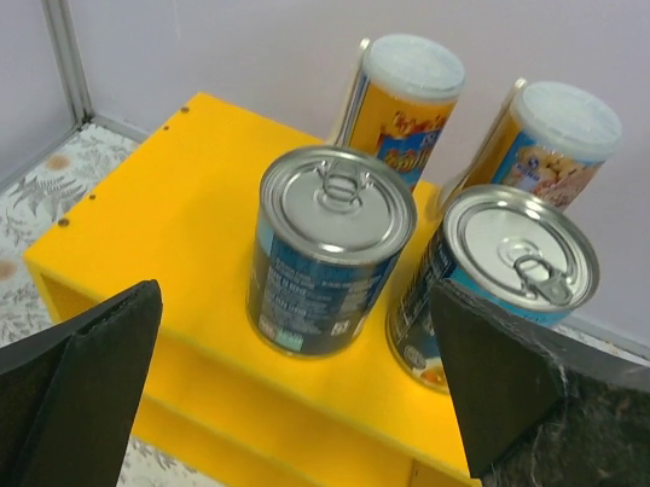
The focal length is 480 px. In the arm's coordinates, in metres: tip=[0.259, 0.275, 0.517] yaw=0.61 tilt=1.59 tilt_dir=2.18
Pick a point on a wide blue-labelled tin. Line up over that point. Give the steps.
Wide blue-labelled tin: pixel (330, 248)
Going straight down, the gripper lands at: (258, 444)
Gap right in the picture ≈ 0.025 m
Gap up in the picture ≈ 0.063 m
Picture right, in the arm's axes = (cos(yaw), sin(yaw)) = (cos(0.61), sin(0.61)) = (0.820, 0.573)
Picture up, in the arm's axes = (-sin(yaw), cos(yaw)) = (-0.573, 0.820)
Move = gap right * picture right + gap up * picture up = 0.025 * (0.820, 0.573) + 0.063 * (-0.573, 0.820) = (-0.016, 0.066) m
Goal = tip + move = (0.259, 0.275) + (-0.016, 0.066) = (0.243, 0.341) m
Length of the move = sqrt((-0.016)^2 + 0.066^2) = 0.068 m
Already lined up (within 0.02 m)? 0.068 >= 0.02, so no
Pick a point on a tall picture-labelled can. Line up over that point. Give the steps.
Tall picture-labelled can: pixel (559, 143)
Going straight down, the gripper lands at: (258, 444)
Gap right in the picture ≈ 0.156 m
Gap up in the picture ≈ 0.131 m
Picture right, in the arm's axes = (cos(yaw), sin(yaw)) = (cos(0.61), sin(0.61)) = (0.820, 0.573)
Picture up, in the arm's axes = (-sin(yaw), cos(yaw)) = (-0.573, 0.820)
Move = gap right * picture right + gap up * picture up = 0.156 * (0.820, 0.573) + 0.131 * (-0.573, 0.820) = (0.053, 0.197) m
Goal = tip + move = (0.259, 0.275) + (0.053, 0.197) = (0.312, 0.472) m
Length of the move = sqrt(0.053^2 + 0.197^2) = 0.204 m
Already lined up (within 0.02 m)? 0.204 >= 0.02, so no
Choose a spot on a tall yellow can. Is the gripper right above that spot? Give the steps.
Tall yellow can: pixel (402, 94)
Going straight down, the gripper lands at: (258, 444)
Gap right in the picture ≈ 0.067 m
Gap up in the picture ≈ 0.162 m
Picture right, in the arm's axes = (cos(yaw), sin(yaw)) = (cos(0.61), sin(0.61)) = (0.820, 0.573)
Picture up, in the arm's axes = (-sin(yaw), cos(yaw)) = (-0.573, 0.820)
Move = gap right * picture right + gap up * picture up = 0.067 * (0.820, 0.573) + 0.162 * (-0.573, 0.820) = (-0.038, 0.171) m
Goal = tip + move = (0.259, 0.275) + (-0.038, 0.171) = (0.221, 0.446) m
Length of the move = sqrt((-0.038)^2 + 0.171^2) = 0.175 m
Lined up (within 0.02 m)? 0.175 >= 0.02, so no
